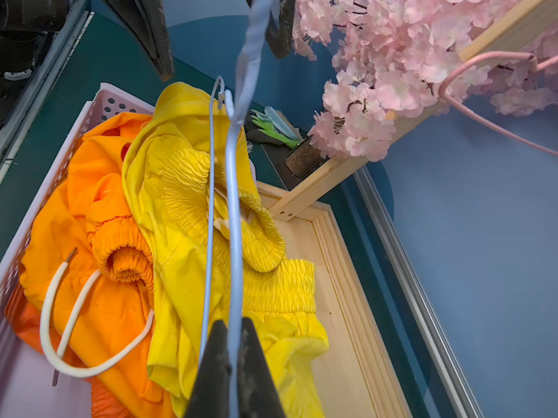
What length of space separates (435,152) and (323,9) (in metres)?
0.436

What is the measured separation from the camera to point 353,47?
535mm

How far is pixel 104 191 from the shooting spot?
0.268 metres

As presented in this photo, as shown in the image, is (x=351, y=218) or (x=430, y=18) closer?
(x=430, y=18)

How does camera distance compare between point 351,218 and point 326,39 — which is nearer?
point 326,39

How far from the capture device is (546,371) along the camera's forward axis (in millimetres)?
540

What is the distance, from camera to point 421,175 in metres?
0.745

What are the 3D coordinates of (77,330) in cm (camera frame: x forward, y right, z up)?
(22.6, -16.6, -9.3)

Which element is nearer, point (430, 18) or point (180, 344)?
point (180, 344)

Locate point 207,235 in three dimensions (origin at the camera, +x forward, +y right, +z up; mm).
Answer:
(237, -59, -19)

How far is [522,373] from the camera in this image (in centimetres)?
55.7

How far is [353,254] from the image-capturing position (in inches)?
28.67

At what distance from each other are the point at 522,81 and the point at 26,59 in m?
0.744

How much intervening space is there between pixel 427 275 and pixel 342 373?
295 millimetres

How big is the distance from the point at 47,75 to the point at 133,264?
1.208ft

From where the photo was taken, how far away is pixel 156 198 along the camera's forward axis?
0.787ft

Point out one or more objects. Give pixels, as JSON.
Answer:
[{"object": "thin blue hanger", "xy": [233, 208]}]

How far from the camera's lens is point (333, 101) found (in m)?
0.391
